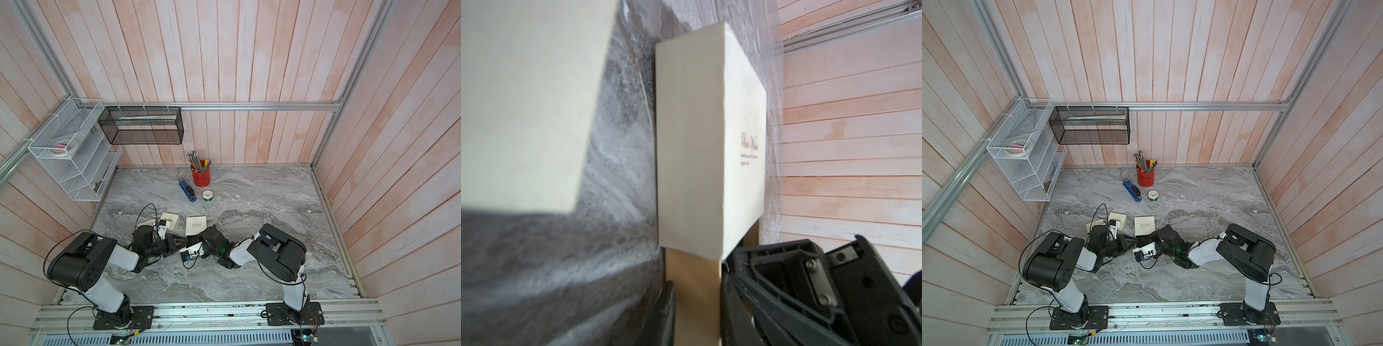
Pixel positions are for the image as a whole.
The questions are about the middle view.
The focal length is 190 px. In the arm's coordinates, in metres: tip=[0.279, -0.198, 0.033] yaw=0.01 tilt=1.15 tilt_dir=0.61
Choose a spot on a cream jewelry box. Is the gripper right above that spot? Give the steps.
Cream jewelry box: pixel (711, 143)
Spot straight below the gripper: (666, 278)
Gap right in the picture ≈ -0.013 m (measured parallel to the ground, though from here the point appears right of the landing spot)
Gap up in the picture ≈ 0.062 m
Picture right, in the arm's axes = (cos(yaw), sin(yaw)) = (cos(0.01), sin(0.01)) = (1.000, 0.010)
Picture up, in the arm's axes = (-sin(yaw), cos(yaw)) = (-0.010, 1.000)
Move = gap right × picture right + gap up × picture up = -0.013 × (1.000, 0.010) + 0.062 × (-0.010, 1.000) = (-0.014, 0.062) m
Target = tip + move = (0.279, -0.198) + (-0.014, 0.062) = (0.265, -0.136) m
Length of the move = √((-0.014)² + 0.062²) = 0.064 m
Lined up (within 0.02 m)? 0.064 ≥ 0.02, so no
